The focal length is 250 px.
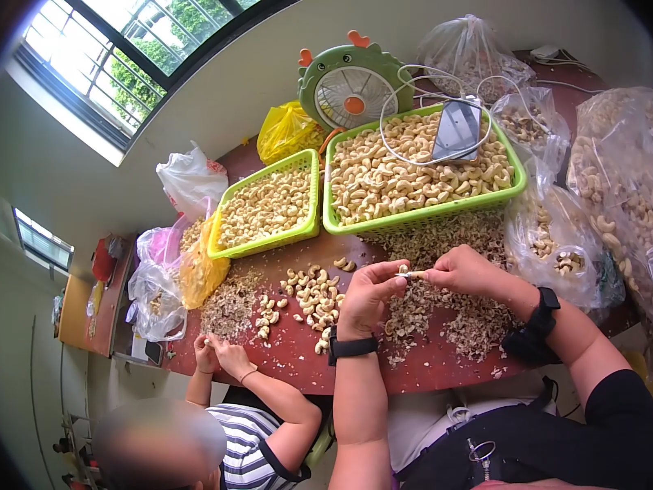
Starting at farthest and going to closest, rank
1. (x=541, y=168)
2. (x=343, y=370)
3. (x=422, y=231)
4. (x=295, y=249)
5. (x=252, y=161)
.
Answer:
(x=252, y=161)
(x=295, y=249)
(x=422, y=231)
(x=343, y=370)
(x=541, y=168)

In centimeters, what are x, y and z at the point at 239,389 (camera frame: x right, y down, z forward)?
(-23.7, 37.8, 55.9)

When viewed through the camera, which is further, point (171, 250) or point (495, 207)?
point (171, 250)

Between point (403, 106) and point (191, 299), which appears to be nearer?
point (403, 106)

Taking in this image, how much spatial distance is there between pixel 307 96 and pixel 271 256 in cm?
39.0

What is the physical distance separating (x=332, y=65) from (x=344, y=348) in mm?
521

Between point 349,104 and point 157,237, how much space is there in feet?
2.83

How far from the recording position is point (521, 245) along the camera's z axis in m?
0.26

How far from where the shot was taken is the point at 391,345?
372mm

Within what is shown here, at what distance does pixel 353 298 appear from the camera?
0.34 m

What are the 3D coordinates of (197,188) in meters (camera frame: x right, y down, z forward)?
(-0.470, -0.209, 0.812)

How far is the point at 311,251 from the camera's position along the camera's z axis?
544 mm

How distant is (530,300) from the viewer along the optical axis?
0.739 feet

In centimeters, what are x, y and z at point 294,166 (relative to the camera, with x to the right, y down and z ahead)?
(-8.2, -19.9, 61.1)

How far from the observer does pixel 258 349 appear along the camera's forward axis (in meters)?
0.50

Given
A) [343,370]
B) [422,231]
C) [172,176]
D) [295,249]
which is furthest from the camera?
[172,176]

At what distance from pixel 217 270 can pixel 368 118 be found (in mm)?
539

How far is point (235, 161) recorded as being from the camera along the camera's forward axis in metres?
0.97

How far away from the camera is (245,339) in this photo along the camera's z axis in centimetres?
53.2

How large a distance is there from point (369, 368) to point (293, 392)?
0.17m

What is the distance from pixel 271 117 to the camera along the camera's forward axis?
67.5 cm

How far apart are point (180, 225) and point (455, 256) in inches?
36.84
